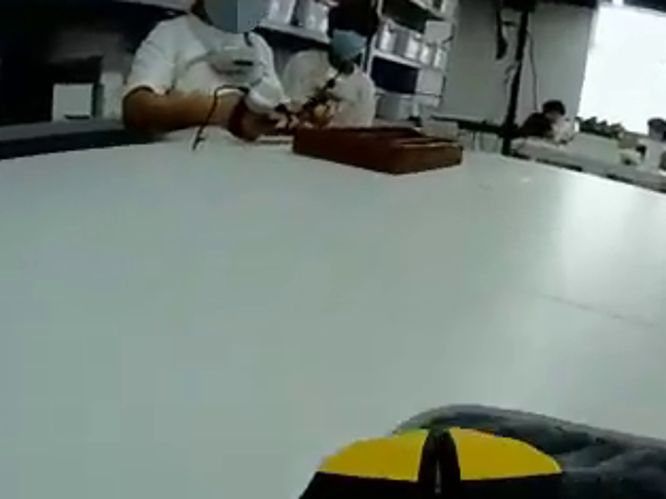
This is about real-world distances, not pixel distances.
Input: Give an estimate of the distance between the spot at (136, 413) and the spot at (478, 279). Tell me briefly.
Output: Close to 0.26 m.
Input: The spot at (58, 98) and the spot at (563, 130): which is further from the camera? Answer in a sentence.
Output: The spot at (563, 130), it's more distant.
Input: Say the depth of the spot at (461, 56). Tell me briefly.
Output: Depth: 4.86 m.
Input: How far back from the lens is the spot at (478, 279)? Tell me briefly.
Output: 0.33 m or so.
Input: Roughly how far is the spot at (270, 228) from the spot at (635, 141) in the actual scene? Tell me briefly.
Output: Somewhere around 3.25 m.
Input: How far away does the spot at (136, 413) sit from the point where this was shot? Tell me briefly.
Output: Roughly 0.16 m from the viewpoint.
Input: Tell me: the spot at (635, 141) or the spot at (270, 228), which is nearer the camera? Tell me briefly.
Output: Going with the spot at (270, 228).
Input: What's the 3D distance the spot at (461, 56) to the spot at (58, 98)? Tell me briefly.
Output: About 4.49 m.
